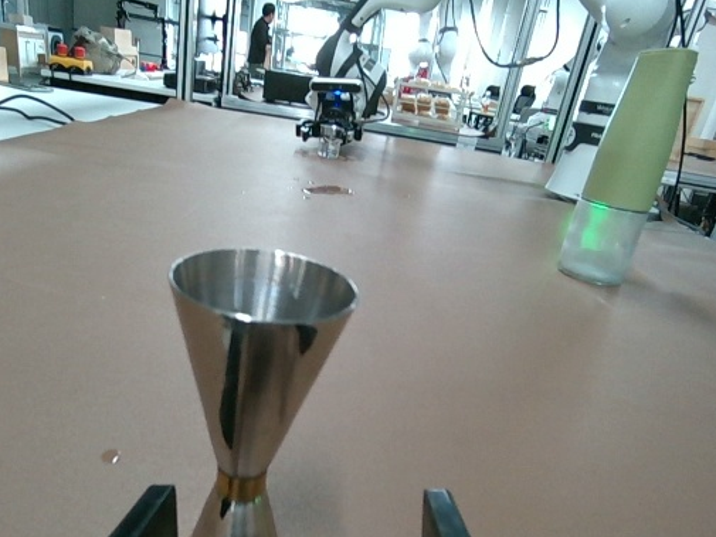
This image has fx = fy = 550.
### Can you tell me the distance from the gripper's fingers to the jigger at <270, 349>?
About 6.9 cm.

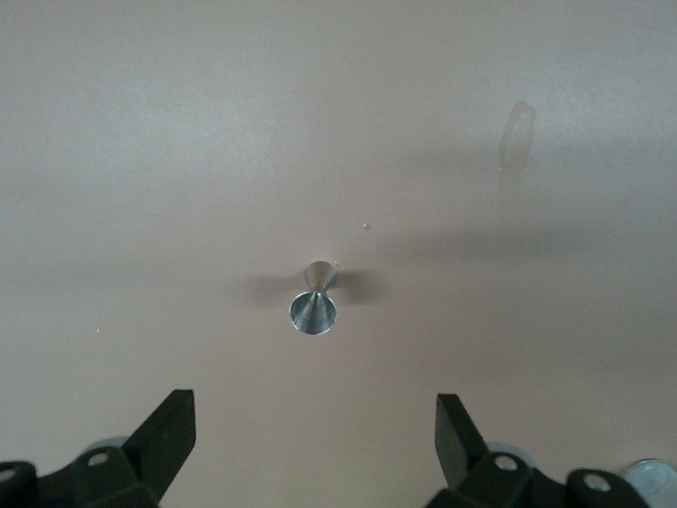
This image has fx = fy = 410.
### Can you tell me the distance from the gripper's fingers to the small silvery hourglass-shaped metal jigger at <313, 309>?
About 27.1 cm.

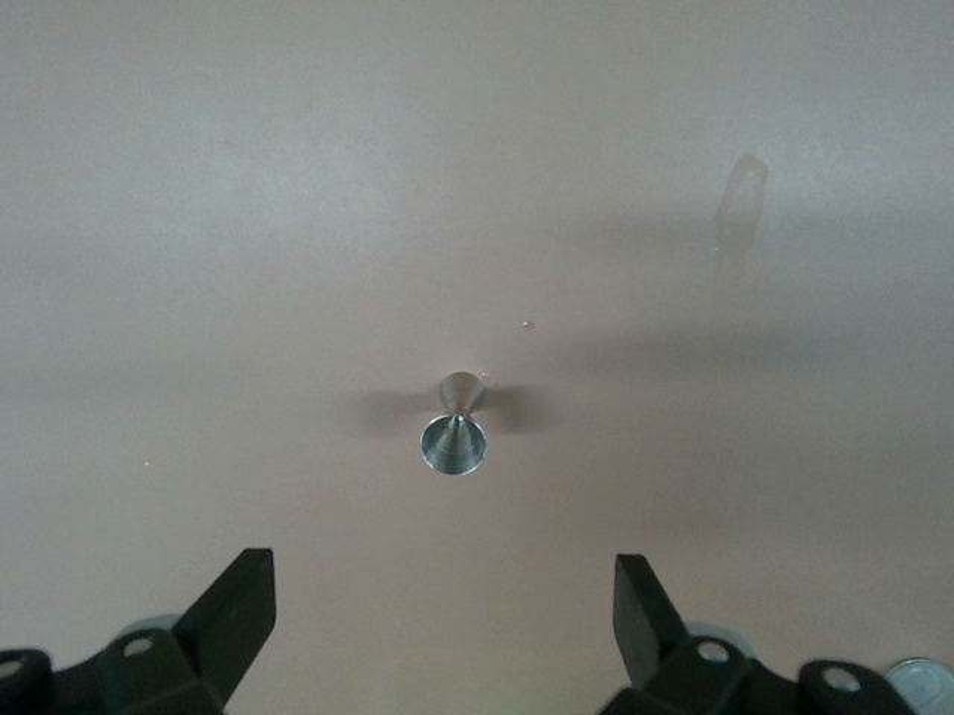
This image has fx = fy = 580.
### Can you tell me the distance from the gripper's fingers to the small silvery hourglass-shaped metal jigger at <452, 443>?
About 27.2 cm.

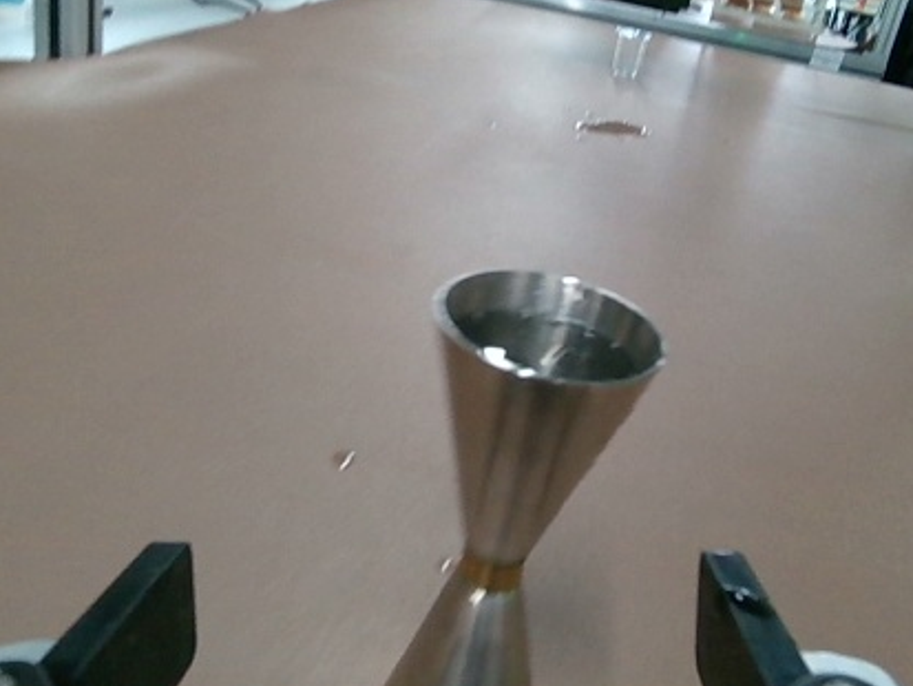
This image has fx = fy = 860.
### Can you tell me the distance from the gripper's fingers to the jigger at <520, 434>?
About 3.4 cm.

